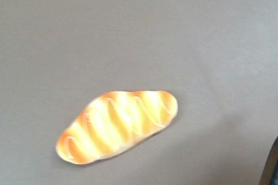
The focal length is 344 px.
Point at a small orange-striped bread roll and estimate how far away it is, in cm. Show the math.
Location: (116, 126)
Edges: (58, 154), (167, 92)
Apparent size = √((167 − 58)² + (154 − 92)²) = 125 px
Real size ≈ 13.2 cm
Depth = focal length × real size ÷ apparent size = 344 × 13.2 ÷ 125 = 36.3 cm
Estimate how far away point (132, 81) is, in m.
0.390
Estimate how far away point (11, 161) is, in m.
0.375
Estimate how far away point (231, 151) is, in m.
0.390
